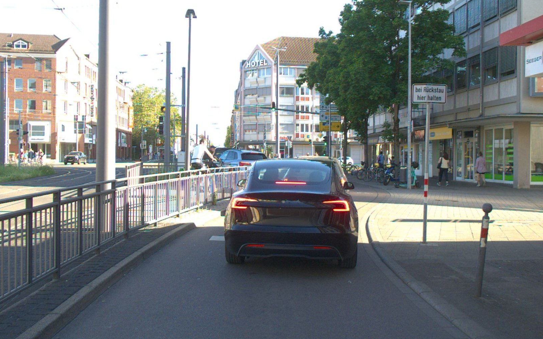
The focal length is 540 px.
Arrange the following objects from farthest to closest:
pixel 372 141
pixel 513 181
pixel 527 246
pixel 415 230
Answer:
pixel 372 141 → pixel 513 181 → pixel 415 230 → pixel 527 246

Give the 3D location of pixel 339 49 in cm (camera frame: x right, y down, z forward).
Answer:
(395, -668, 3158)

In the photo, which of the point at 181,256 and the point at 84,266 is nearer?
the point at 84,266

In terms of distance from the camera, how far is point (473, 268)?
7366 mm

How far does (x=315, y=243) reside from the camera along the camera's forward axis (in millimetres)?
6829

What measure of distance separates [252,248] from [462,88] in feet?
93.3

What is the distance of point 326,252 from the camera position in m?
6.86

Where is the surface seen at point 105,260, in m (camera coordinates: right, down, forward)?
(-2.15, 1.13, 7.01)

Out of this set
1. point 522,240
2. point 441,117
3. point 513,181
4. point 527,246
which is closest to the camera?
point 527,246

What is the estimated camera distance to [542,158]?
27.6 metres

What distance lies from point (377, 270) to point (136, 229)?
4.05 m

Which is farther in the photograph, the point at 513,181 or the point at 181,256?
the point at 513,181

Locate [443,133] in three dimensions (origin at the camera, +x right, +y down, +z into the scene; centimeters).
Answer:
(973, -194, 3095)

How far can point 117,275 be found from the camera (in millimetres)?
6419

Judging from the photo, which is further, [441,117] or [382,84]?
[441,117]

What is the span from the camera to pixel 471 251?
8.68 meters

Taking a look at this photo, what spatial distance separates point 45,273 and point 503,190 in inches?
879

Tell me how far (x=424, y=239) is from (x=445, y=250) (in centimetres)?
111

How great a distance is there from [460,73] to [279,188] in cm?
2892

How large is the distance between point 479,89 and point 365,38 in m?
7.41

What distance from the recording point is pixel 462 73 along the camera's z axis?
108 ft

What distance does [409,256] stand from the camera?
328 inches

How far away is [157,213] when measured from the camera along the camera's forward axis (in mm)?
10155
